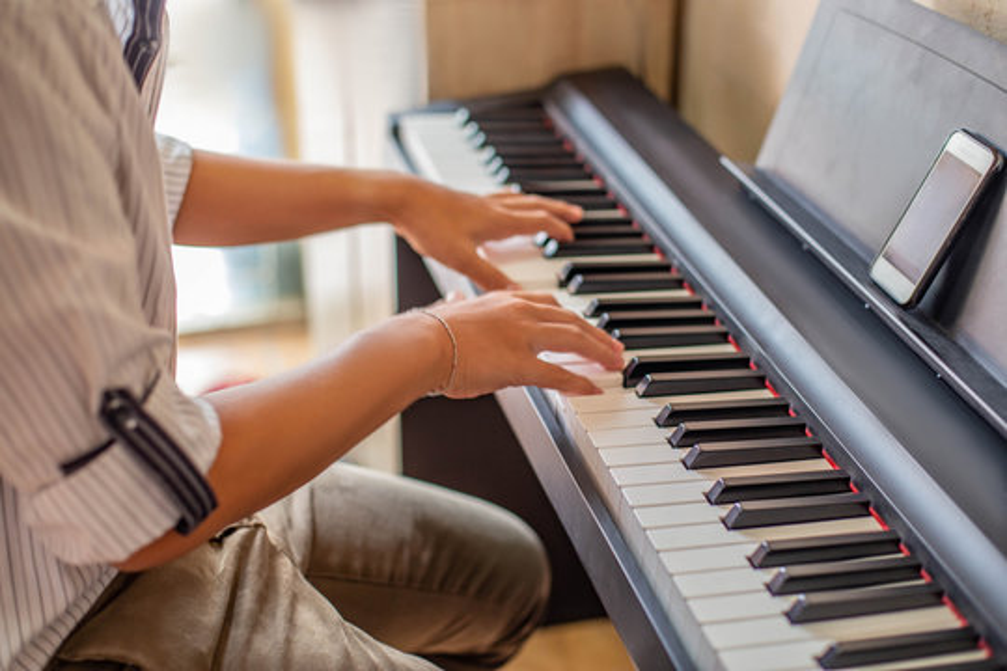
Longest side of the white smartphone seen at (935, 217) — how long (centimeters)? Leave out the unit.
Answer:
12.0
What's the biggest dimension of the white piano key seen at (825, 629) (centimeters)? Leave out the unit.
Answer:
14.6
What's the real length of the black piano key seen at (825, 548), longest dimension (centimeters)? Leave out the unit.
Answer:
9.2
